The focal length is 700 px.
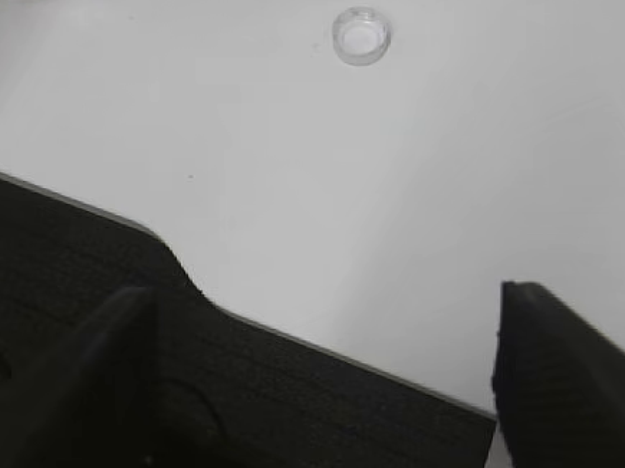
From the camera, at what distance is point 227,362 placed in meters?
1.11

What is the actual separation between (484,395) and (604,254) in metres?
0.09

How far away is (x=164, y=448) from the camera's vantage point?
42.36 inches

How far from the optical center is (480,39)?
371mm

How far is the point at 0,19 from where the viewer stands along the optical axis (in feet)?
1.28

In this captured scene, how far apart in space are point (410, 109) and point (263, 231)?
0.10 m

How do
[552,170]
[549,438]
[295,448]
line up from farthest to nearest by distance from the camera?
[295,448]
[552,170]
[549,438]

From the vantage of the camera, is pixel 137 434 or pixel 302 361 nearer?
pixel 137 434

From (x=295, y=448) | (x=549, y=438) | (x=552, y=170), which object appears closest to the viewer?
(x=549, y=438)

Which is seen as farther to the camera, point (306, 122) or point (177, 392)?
point (177, 392)

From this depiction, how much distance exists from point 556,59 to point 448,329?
0.513ft

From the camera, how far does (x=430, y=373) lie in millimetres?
319

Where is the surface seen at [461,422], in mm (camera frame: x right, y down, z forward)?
(222, 279, 1059)

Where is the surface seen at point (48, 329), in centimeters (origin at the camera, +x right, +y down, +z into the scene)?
(-41.4, 14.9, 114.0)

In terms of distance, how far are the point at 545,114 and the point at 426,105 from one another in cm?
6.1

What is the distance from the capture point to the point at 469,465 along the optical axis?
1043 mm

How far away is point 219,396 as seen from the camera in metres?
1.09

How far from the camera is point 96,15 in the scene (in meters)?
0.39

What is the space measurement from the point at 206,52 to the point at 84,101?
0.07m

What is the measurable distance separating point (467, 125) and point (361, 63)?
6.5 cm

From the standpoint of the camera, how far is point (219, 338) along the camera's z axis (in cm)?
112.1

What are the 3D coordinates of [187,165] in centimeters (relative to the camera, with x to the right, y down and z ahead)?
(-6.3, -3.5, 35.7)

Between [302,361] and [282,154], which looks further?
[302,361]
